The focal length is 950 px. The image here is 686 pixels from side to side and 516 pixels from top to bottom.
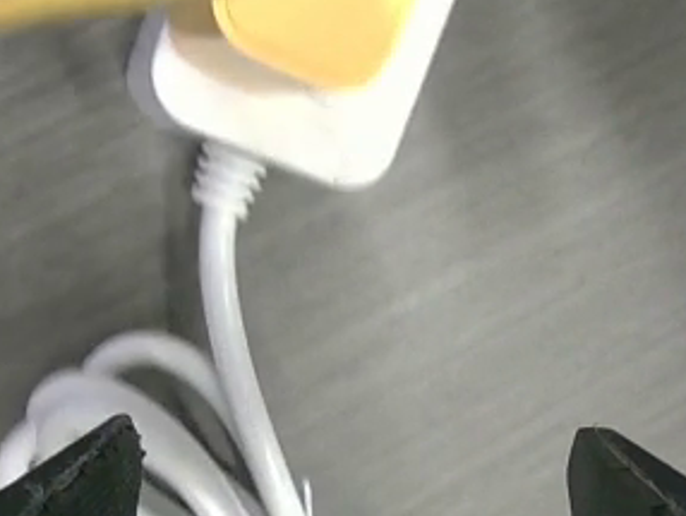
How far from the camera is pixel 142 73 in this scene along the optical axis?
0.177 meters

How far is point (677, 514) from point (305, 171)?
10.1 cm

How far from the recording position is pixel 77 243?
19.8 cm

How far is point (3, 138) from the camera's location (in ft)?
0.624

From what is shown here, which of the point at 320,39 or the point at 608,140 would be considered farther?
the point at 608,140

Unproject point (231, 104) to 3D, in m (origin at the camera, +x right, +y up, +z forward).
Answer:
(-0.020, 0.027, 0.173)

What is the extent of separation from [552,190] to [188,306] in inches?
3.69

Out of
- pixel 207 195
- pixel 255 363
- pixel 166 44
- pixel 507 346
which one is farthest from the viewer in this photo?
pixel 507 346

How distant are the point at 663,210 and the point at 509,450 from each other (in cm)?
7.5

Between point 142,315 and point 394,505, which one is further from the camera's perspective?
point 394,505

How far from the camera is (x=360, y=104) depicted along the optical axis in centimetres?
18.1

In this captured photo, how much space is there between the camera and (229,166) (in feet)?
0.628

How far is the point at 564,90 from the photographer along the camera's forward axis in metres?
0.231

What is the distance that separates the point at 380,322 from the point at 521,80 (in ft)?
0.219

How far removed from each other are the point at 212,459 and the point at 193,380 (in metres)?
0.025

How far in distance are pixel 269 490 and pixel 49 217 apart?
0.237ft

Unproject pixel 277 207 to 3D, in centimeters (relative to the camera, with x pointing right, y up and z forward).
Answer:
(-1.4, 1.1, 21.1)

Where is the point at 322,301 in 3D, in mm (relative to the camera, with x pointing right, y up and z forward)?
(-5, -10, 218)

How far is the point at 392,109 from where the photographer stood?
18.4cm

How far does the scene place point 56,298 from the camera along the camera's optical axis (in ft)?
0.650

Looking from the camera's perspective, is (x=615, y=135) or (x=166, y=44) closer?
(x=166, y=44)

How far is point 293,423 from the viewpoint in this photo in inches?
8.67

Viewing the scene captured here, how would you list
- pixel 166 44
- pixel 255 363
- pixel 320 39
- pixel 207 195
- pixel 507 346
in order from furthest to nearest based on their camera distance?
pixel 507 346 → pixel 255 363 → pixel 207 195 → pixel 166 44 → pixel 320 39
